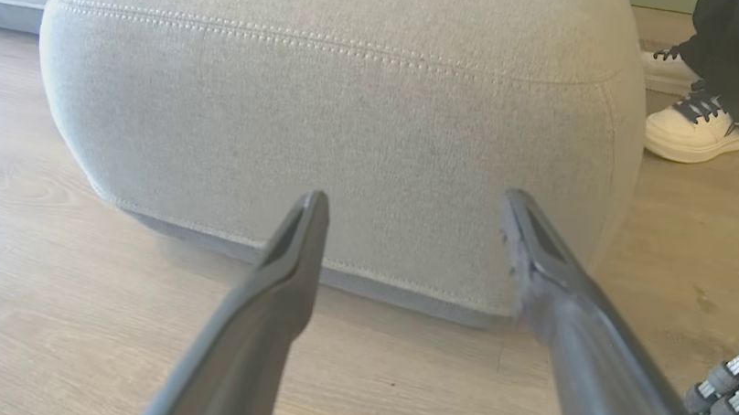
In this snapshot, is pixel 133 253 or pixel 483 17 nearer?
pixel 483 17

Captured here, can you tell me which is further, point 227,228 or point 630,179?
point 227,228

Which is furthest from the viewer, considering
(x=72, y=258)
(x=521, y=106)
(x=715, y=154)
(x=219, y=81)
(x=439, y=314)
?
(x=715, y=154)

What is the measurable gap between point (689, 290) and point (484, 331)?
0.988 ft

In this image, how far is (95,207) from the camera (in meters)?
0.69

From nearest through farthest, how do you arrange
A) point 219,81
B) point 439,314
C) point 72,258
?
1. point 219,81
2. point 439,314
3. point 72,258

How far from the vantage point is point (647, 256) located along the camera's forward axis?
2.048 ft

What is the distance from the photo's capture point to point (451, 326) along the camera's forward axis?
547 millimetres

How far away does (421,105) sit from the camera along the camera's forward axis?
12.45 inches

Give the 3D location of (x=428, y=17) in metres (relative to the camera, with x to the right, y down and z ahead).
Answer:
(0.043, -0.142, 0.321)

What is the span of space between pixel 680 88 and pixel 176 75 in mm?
1056

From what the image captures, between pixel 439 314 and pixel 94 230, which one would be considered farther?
pixel 94 230

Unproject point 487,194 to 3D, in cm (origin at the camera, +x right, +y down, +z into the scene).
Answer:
(8.8, -0.9, 33.1)

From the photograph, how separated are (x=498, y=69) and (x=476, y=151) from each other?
0.196ft

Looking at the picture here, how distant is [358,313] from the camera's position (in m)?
0.56

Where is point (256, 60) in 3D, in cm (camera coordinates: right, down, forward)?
(-8.8, -11.4, 35.2)

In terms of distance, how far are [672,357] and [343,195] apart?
17.23 inches

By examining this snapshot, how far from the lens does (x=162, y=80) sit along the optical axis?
1.289 feet

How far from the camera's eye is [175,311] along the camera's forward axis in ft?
1.87

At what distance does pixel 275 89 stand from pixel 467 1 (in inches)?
6.51

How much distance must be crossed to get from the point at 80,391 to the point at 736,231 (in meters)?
0.89

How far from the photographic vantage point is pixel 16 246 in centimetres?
64.2

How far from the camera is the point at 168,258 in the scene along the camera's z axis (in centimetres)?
63.1
